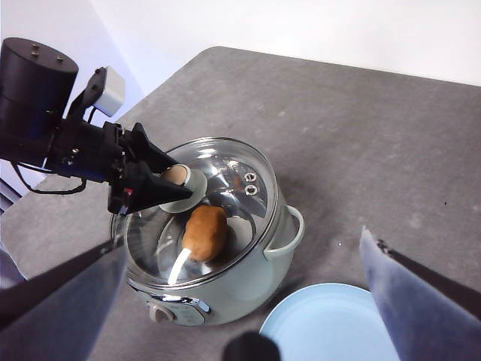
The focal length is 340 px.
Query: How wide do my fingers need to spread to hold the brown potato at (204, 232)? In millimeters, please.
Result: 58 millimeters.
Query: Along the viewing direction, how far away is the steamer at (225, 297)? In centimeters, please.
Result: 41.5 centimeters.
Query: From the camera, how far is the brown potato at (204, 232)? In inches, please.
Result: 18.6 inches.
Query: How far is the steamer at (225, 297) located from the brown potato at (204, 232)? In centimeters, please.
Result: 9.7 centimeters.
